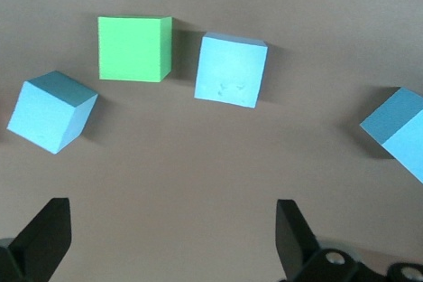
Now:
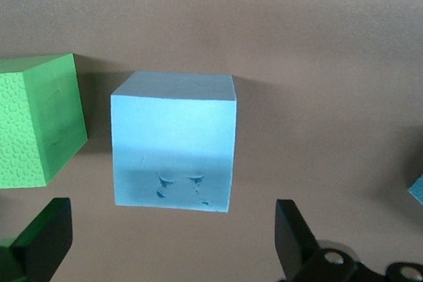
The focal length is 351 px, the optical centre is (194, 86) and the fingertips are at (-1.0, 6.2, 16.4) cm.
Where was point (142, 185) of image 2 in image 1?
[210, 87]
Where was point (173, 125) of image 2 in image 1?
[232, 57]
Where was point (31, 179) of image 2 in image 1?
[153, 77]
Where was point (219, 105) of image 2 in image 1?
[258, 48]
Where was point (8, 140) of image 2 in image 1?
[145, 54]
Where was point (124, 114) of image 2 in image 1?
[208, 47]
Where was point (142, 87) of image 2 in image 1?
[217, 36]
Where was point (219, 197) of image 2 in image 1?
[251, 99]
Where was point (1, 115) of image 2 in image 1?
[144, 40]
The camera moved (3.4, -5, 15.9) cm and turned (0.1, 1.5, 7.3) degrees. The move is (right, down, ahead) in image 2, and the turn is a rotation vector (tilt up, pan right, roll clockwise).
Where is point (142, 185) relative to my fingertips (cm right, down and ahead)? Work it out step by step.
Match in image 1: (210, 87)
Lens distortion: small
Corrected for the turn = (210, 87) rotated by (-0.1, -1.5, -7.3) degrees = (201, 86)
Disparity in y = 86 − 185 = -99 px
Pixels from centre = 86 − 86 = 0 px
Depth = (focal length × move down − pixels from centre × move ahead) ÷ disparity = (351 × (-5) − 0 × 15.9) ÷ (-99) = (-1755 − 0) ÷ (-99) = -1755 ÷ (-99) = 17.7 cm
Right of the camera = (x − centre x) × depth ÷ focal length = (142 − 194) × 17.7 ÷ 351 = -2.6 cm
Down from the camera = (y − centre y) × depth ÷ focal length = (185 − 86) × 17.7 ÷ 351 = 5.0 cm
Offset = (right, down, depth) − fingertips = (-2.6, 5.0, 17.7) − (-1.0, 6.2, 16.4) = (-1.6, -1.2, 1.3) cm
Between the fingers? maybe
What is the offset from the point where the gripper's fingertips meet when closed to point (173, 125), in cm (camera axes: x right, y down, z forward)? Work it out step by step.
Match in image 1: (232, 57)
Lens distortion: small
Corrected for the turn = (232, 57) rotated by (-0.1, -1.5, -7.3) degrees = (219, 54)
Disparity in y = 54 − 125 = -71 px
Pixels from centre = 54 − 86 = -32 px
Depth = (focal length × move down − pixels from centre × move ahead) ÷ disparity = (351 × (-5) − (-32) × 15.9) ÷ (-71) = (-1755 − (-508.8)) ÷ (-71) = -1246.2 ÷ (-71) = 17.6 cm
Right of the camera = (x − centre x) × depth ÷ focal length = (173 − 194) × 17.6 ÷ 351 = -1.1 cm
Down from the camera = (y − centre y) × depth ÷ focal length = (125 − 86) × 17.6 ÷ 351 = 2.0 cm
Offset = (right, down, depth) − fingertips = (-1.1, 2.0, 17.6) − (-1.0, 6.2, 16.4) = (-0.1, -4.2, 1.2) cm
Between the fingers? no
